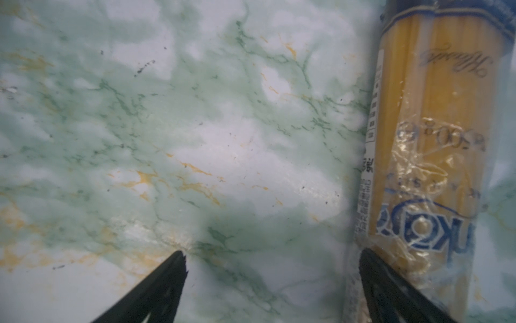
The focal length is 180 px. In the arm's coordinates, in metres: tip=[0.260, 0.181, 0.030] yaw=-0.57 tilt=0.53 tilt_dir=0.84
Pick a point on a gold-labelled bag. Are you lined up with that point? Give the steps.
Gold-labelled bag: pixel (435, 126)
Spot straight below the gripper: (266, 244)
Gap right in the image: about 0.080 m
Gap up in the image: about 0.063 m
Image right, in the arm's axes = (cos(yaw), sin(yaw)) = (cos(-0.57), sin(-0.57)) = (0.842, -0.540)
Image up, in the arm's axes = (-sin(yaw), cos(yaw)) = (0.540, 0.842)
Move = gap right * image right + gap up * image up = 0.080 * (0.842, -0.540) + 0.063 * (0.540, 0.842) = (0.101, 0.010) m
Target = tip + move = (0.260, 0.181) + (0.101, 0.010) = (0.361, 0.191) m
Length of the move = sqrt(0.101^2 + 0.010^2) = 0.101 m
Lined up (within 0.02 m)? 0.101 >= 0.02, so no
